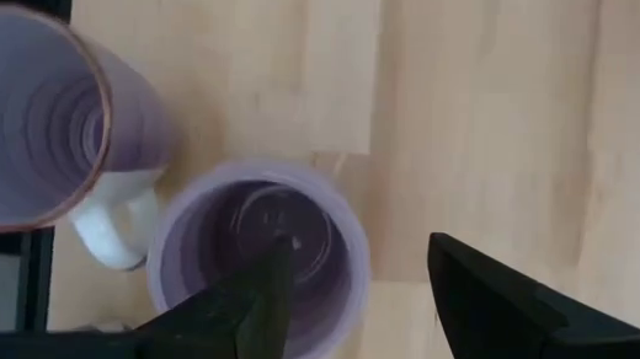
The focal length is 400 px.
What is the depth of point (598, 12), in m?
0.242
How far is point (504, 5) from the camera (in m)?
0.242
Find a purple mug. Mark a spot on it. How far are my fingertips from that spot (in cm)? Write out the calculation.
Where the fingertips would meet: at (366, 246), depth ≈ 10.9 cm
Purple mug: at (12, 91), depth ≈ 17.3 cm
Forward = object depth − fingertip depth = 17.3 − 10.9 = 6.4 cm
Right of the fingertips ≈ -14.9 cm
Down from the fingertips ≈ -5.7 cm
Straight-line distance = √(forward² + right² + down²) = √(6.4² + (-14.9)² + (-5.7)²) = 17.2 cm
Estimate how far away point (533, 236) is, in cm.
24.6
